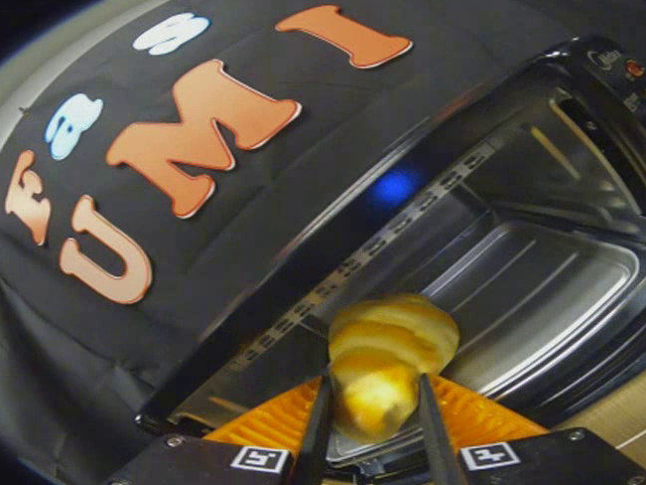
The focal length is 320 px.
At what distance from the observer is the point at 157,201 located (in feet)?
2.19

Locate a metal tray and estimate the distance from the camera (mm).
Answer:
(545, 286), 136 mm

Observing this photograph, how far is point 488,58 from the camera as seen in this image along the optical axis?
52.8 centimetres

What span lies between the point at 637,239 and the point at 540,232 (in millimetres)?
69

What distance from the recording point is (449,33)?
52.2 cm

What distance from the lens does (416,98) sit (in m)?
0.58

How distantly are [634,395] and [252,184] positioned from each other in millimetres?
679

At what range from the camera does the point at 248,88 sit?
1.947ft

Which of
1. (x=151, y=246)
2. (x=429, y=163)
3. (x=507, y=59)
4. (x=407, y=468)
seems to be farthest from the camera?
(x=151, y=246)

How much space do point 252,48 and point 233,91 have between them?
12.4 centimetres

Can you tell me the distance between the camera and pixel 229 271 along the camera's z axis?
2.331 feet

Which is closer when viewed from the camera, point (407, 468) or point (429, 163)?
point (429, 163)

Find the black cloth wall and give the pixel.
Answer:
(60, 335)

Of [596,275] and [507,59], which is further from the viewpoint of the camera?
[507,59]

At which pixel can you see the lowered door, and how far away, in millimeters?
[377,470], 161 millimeters

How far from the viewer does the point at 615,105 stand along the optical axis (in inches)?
2.78

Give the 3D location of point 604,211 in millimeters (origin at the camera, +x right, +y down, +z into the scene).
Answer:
(136, -22, 114)

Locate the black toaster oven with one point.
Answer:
(485, 228)

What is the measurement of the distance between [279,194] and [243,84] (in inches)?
11.24

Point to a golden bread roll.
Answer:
[386, 356]

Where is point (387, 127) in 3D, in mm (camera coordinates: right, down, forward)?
(119, -264, 600)

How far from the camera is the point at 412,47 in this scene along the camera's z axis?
545 millimetres
